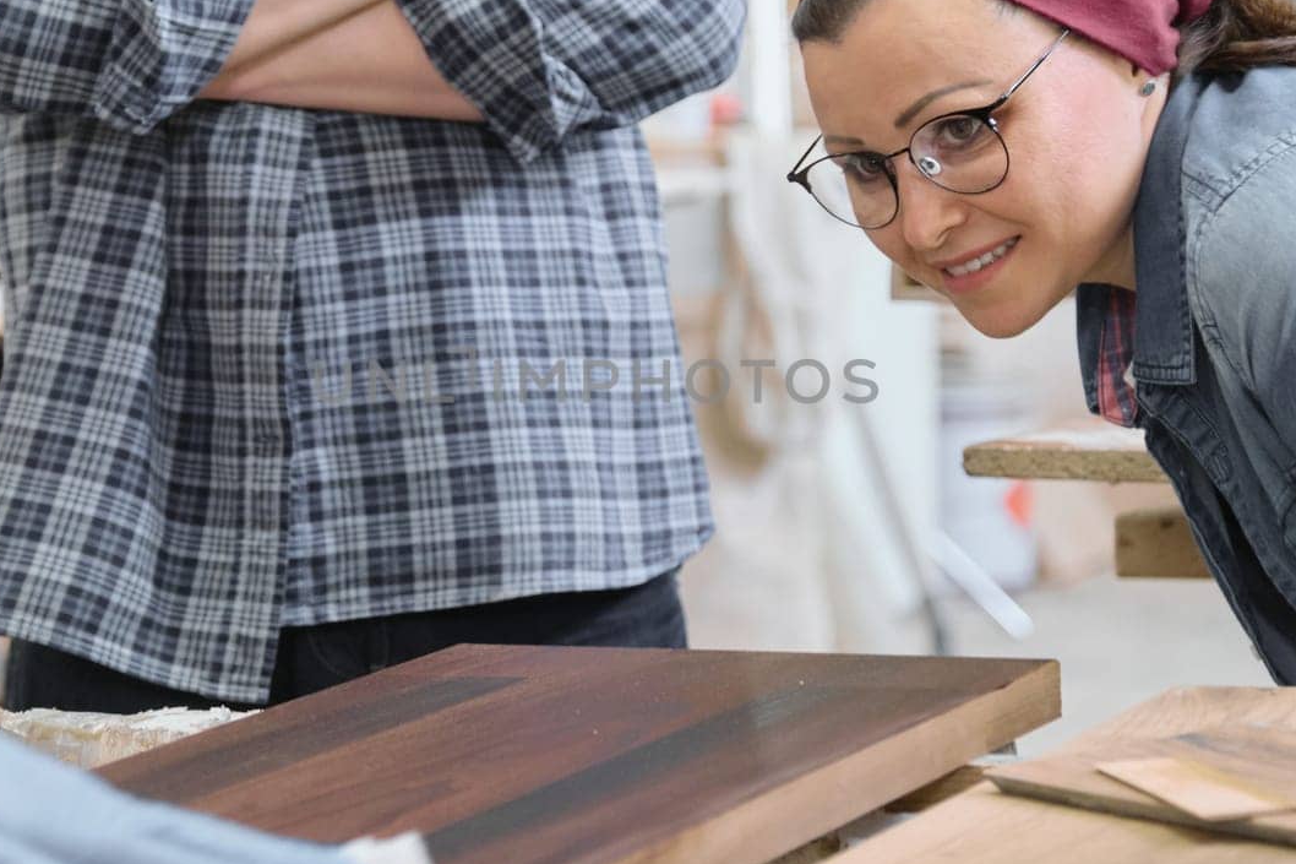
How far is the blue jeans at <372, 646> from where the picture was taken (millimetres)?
I'd say 1734 millimetres.

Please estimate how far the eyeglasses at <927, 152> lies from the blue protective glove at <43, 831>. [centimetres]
About 62.1 centimetres, straight-line.

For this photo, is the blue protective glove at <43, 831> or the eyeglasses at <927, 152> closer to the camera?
The blue protective glove is nearer the lens.

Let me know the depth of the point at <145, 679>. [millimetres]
Approximately 1709 millimetres.

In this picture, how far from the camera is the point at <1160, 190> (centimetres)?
162.6 centimetres.

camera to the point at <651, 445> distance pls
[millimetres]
Approximately 1785 millimetres.

